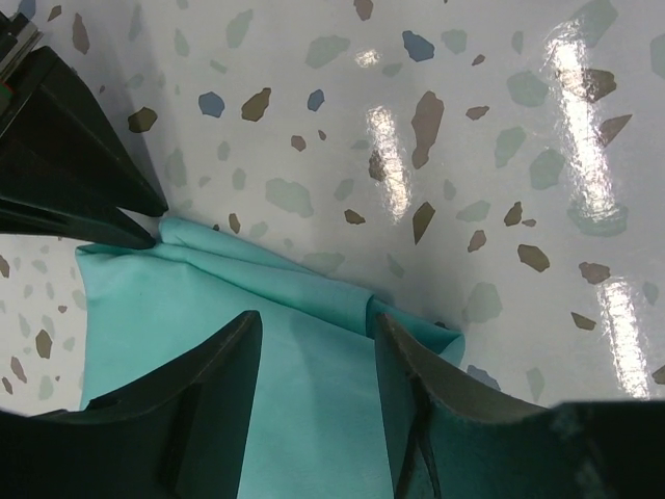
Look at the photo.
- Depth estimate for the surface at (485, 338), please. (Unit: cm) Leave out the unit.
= 17.6
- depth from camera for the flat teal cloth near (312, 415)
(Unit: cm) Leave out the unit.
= 19.1
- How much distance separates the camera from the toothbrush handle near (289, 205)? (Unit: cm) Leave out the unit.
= not in view
